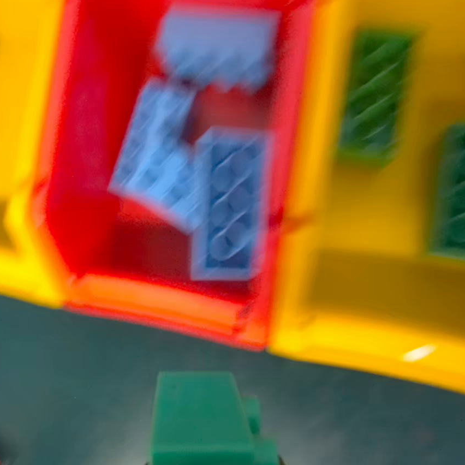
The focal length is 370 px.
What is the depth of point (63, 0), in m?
0.166
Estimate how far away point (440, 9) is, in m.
0.179
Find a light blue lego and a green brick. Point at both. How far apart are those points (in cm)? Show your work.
Light blue lego: pixel (213, 45), depth ≈ 20.5 cm
Green brick: pixel (374, 84), depth ≈ 19.9 cm
Gap in the image plane ≈ 8.9 cm
Depth gap = 20.5 - 19.9 = 0.6 cm
Total distance = √(gap in the image plane² + depth gap²) = √(8.9² + 0.6²) = 8.9 cm
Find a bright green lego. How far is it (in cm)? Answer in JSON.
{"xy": [213, 464], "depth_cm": 6.1}
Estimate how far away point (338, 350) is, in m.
0.180
